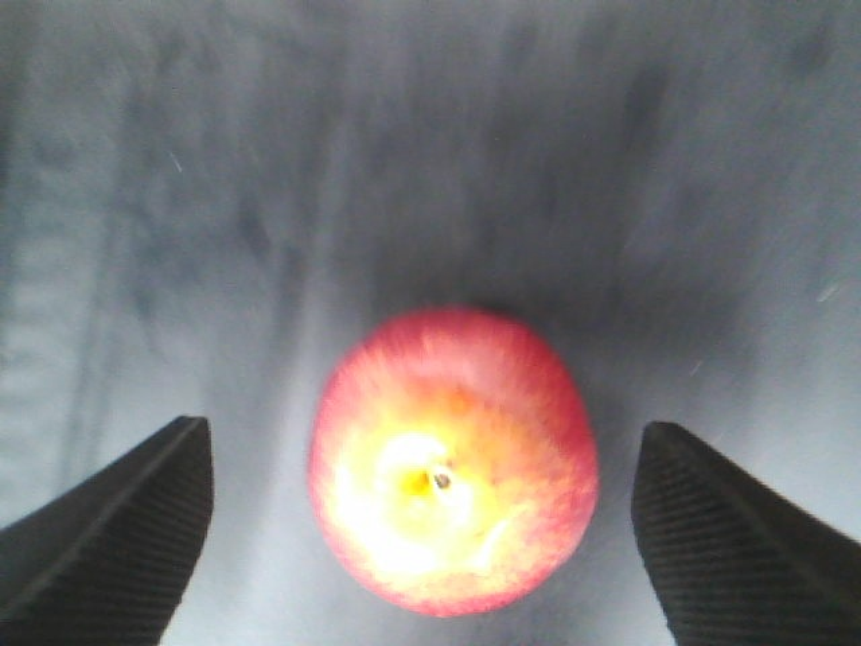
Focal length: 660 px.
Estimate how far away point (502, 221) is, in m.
0.21
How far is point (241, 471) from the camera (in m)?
0.22
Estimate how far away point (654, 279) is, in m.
0.20
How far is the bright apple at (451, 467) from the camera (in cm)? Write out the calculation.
Physical size ~ 7.2 cm
Edge pixels: (432, 310), (470, 613)
Size in pixels = sqrt((470 - 432)**2 + (613 - 310)**2) = 305 px
Distance = focal length * physical size / size in pixels = 660 * 7.2 / 305 = 15.6 cm
